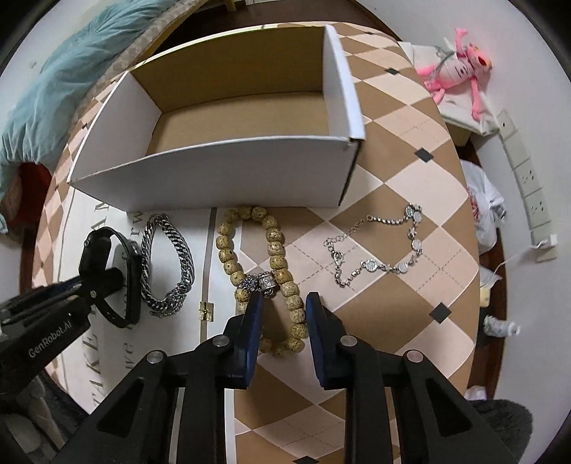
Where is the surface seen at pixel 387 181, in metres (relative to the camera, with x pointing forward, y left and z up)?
(0.139, -0.073, 0.044)

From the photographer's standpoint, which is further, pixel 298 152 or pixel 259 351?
pixel 259 351

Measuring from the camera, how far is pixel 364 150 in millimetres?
146

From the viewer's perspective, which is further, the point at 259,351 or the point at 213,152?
the point at 259,351

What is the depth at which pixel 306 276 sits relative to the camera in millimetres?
132

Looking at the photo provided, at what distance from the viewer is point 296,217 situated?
141 mm

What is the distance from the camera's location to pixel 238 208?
0.475 feet

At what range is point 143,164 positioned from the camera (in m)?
0.085

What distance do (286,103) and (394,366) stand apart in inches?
7.63

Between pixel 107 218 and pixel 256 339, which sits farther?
pixel 107 218

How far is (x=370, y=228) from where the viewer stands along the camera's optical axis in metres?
0.134

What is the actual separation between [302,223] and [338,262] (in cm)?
3.4

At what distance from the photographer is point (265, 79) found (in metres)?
0.151

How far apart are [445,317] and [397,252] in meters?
0.061

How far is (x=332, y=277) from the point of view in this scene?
131 millimetres

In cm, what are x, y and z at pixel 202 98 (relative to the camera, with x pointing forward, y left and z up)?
(16.9, 7.8, 14.0)

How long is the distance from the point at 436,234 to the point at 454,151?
0.285 feet

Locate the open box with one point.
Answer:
[228,136]
